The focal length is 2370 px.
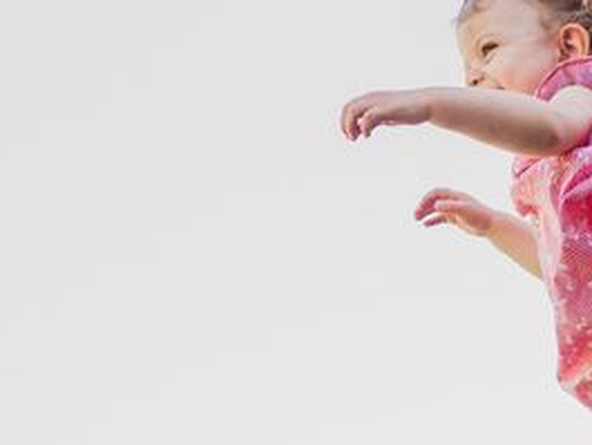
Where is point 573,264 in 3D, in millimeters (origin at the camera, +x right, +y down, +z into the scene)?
(417, 64, 3548)

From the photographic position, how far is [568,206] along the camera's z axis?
3561mm

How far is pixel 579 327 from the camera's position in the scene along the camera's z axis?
3.55 m

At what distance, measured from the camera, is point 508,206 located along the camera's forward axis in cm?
406

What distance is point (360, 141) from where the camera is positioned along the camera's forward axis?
313 centimetres

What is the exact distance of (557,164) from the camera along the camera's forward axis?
144 inches

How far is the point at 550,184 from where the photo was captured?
368 centimetres

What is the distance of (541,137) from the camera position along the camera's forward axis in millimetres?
3364

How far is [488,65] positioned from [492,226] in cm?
38

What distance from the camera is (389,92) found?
314 centimetres

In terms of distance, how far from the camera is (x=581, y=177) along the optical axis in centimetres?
354

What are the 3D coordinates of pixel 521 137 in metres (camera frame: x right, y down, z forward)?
(0.32, -0.12, 3.32)

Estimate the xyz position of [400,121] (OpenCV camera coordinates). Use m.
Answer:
(0.14, -0.13, 3.12)
